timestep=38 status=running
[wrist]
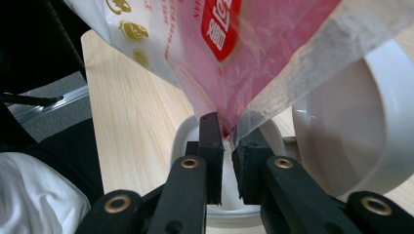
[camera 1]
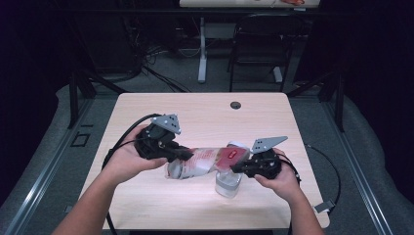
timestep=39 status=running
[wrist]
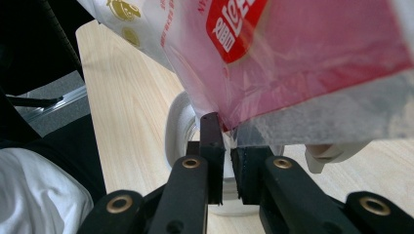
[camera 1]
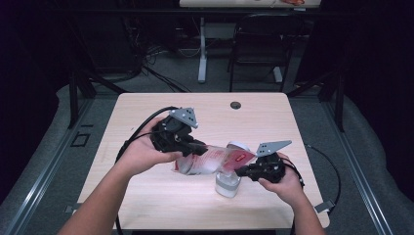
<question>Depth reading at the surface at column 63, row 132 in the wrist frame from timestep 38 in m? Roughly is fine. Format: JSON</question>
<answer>{"result_m": 0.45}</answer>
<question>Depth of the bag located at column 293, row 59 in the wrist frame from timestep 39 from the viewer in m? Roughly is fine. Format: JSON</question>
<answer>{"result_m": 0.06}</answer>
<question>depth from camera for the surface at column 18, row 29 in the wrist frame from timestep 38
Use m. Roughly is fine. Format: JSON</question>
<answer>{"result_m": 0.97}</answer>
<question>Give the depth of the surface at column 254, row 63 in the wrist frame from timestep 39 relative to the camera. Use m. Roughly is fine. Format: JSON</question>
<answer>{"result_m": 0.07}</answer>
